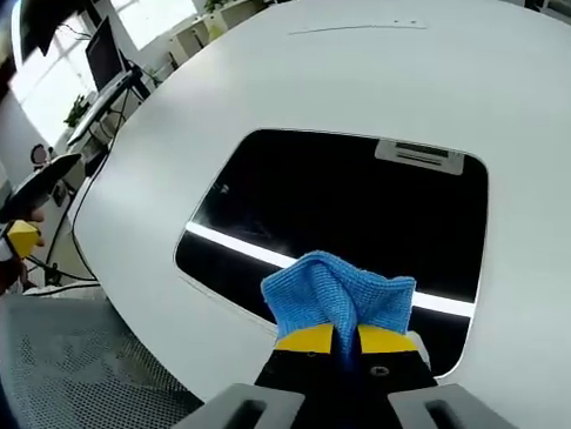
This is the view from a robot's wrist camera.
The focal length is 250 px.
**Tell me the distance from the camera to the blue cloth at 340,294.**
Approx. 10.0 centimetres

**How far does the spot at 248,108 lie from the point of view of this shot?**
Approx. 29.5 centimetres

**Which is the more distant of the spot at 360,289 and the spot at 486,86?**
The spot at 486,86

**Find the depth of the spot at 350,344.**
Approx. 9.3 centimetres

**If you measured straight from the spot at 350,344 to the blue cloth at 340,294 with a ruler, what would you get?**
Approx. 2.3 centimetres

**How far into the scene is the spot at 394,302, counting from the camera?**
Approx. 9.8 centimetres

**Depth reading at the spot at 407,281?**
Approx. 9.6 centimetres

